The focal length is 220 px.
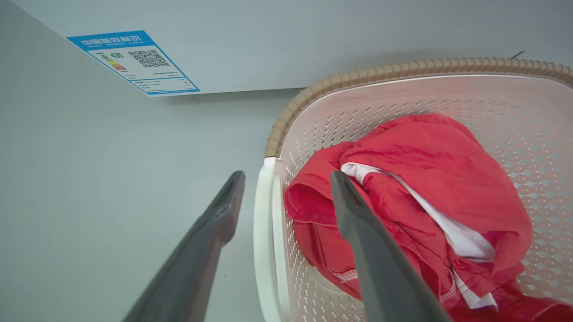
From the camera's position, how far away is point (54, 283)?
0.282 metres

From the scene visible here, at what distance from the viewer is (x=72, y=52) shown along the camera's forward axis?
1.087 feet

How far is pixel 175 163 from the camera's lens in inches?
12.29

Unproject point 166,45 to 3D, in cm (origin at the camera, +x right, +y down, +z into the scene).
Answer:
(-11.2, -11.5, 19.6)

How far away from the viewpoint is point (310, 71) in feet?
0.827

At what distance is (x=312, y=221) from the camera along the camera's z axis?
0.602 feet

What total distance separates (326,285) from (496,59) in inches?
9.66

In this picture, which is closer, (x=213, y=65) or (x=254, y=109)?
(x=213, y=65)

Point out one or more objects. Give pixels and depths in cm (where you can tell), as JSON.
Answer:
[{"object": "red garment", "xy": [425, 170], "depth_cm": 19.4}, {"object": "white handle", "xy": [262, 233]}, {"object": "blue-bordered energy label", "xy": [134, 61], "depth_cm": 21.6}]

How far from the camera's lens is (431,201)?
180 mm

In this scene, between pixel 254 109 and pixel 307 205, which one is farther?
pixel 254 109

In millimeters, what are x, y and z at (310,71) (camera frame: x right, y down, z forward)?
(28, -116, 254)

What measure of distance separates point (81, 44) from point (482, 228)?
15.26 inches

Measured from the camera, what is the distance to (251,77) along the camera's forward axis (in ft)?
0.849

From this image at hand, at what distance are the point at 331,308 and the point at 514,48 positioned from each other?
1.104 feet

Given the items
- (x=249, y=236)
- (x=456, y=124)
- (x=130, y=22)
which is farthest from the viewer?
(x=249, y=236)

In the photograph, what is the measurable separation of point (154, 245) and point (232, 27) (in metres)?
0.286

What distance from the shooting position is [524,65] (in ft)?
0.494
